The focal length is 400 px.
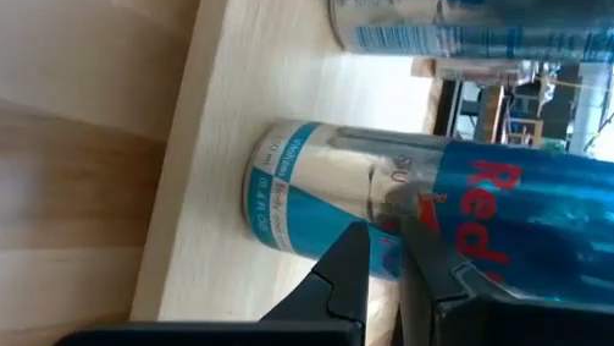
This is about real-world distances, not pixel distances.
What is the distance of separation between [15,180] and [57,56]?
3.9 centimetres

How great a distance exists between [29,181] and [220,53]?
0.227 feet

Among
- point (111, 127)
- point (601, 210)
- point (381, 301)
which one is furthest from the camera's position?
point (381, 301)

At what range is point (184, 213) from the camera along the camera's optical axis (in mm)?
124

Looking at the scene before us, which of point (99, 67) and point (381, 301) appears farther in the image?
point (381, 301)

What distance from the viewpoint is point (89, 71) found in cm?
13.2

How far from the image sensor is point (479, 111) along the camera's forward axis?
152.7 cm

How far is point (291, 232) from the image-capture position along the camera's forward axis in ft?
0.461

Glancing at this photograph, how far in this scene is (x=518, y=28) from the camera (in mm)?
142

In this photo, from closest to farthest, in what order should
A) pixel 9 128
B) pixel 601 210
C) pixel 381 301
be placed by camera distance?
pixel 601 210
pixel 9 128
pixel 381 301

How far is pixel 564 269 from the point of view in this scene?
0.097 m

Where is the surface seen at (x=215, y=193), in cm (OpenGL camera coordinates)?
(-3.1, -0.7, -13.5)

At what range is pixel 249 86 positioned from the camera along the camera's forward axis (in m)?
0.142

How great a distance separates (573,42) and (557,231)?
0.266 feet

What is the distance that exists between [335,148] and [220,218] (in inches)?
1.84

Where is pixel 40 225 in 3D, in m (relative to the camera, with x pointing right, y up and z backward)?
(-0.083, -0.017, -0.129)

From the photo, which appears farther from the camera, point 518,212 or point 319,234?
point 319,234

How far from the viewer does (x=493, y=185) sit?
108 mm

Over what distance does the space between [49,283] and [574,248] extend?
15.8 cm

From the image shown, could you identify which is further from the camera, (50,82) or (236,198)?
(236,198)

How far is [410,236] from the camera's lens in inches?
3.62

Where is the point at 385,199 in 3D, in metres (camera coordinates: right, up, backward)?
(0.024, -0.008, -0.121)

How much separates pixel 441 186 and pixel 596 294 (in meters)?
0.047
